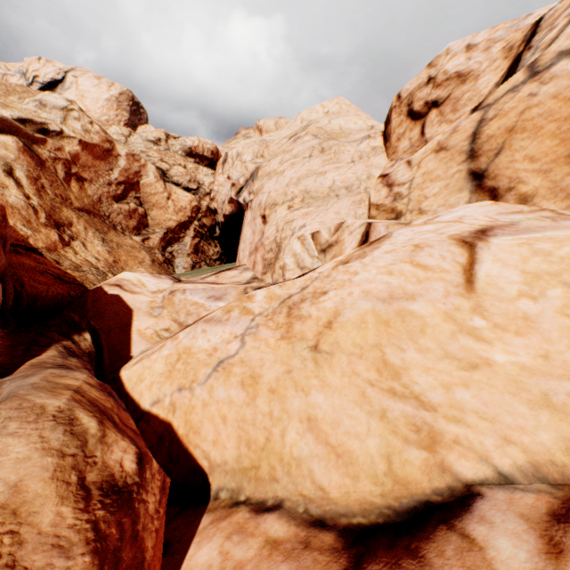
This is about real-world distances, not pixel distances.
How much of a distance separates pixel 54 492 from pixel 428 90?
1579 centimetres

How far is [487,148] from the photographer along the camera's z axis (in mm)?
7566

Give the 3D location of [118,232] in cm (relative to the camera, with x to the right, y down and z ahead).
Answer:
(-1000, -317, 1706)

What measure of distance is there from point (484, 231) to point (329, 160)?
421 inches

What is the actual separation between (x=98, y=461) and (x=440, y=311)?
4.69 meters

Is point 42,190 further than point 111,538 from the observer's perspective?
Yes

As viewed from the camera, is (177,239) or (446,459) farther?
(177,239)

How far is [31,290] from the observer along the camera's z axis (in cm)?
1035

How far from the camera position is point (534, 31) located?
8.50m

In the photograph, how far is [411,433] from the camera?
363 cm

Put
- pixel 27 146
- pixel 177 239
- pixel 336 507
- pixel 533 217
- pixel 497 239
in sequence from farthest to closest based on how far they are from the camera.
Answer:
pixel 177 239 > pixel 27 146 > pixel 533 217 > pixel 497 239 > pixel 336 507

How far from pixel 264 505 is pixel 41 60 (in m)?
119

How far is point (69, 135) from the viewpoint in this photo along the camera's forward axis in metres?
14.7

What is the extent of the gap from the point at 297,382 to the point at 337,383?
0.64 m

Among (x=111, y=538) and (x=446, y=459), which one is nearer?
(x=111, y=538)

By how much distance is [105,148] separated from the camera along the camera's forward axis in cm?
1627

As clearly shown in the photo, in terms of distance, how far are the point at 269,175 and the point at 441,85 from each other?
27.6 ft

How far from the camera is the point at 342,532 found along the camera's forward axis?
2.93 metres

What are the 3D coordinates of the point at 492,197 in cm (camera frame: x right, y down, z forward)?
(531, -224, 728)

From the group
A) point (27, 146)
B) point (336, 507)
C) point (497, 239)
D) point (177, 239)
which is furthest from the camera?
point (177, 239)

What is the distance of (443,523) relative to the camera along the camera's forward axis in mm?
2697

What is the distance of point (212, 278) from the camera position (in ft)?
45.3

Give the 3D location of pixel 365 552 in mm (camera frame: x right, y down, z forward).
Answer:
(742, 2463, 2623)
